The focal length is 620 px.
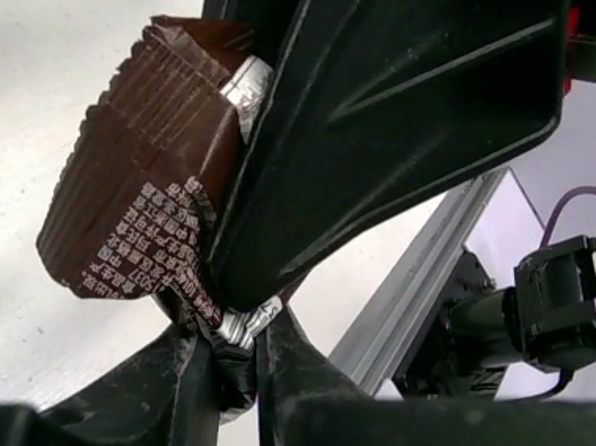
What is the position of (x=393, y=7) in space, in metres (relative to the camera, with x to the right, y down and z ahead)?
(0.015, -0.034, 0.099)

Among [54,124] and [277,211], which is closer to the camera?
[277,211]

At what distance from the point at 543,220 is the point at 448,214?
0.21 metres

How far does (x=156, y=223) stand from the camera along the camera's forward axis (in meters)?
0.10

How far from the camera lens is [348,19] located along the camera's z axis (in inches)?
3.75

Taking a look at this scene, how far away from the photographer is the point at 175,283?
10.3cm

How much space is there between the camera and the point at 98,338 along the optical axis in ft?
1.02

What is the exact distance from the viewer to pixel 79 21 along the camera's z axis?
1.216ft

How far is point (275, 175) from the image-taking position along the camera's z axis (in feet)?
0.32

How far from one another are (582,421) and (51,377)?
0.957ft

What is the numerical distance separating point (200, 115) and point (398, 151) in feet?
0.13

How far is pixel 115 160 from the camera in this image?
9.5 cm

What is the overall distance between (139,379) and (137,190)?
1.12 inches

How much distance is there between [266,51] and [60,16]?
0.956 feet

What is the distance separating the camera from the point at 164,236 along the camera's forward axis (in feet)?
0.32

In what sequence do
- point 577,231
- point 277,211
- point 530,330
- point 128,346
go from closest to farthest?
point 277,211 < point 128,346 < point 530,330 < point 577,231

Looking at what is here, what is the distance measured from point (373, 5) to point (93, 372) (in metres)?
0.26

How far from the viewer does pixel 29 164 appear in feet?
1.03

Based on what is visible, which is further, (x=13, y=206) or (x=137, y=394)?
(x=13, y=206)

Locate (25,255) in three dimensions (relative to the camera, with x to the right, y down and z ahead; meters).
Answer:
(-0.135, 0.016, 0.297)

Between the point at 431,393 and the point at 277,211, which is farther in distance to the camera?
the point at 431,393

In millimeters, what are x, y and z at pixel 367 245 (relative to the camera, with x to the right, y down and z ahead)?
(56, 19, 510)

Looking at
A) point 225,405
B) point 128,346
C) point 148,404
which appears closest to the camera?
point 148,404
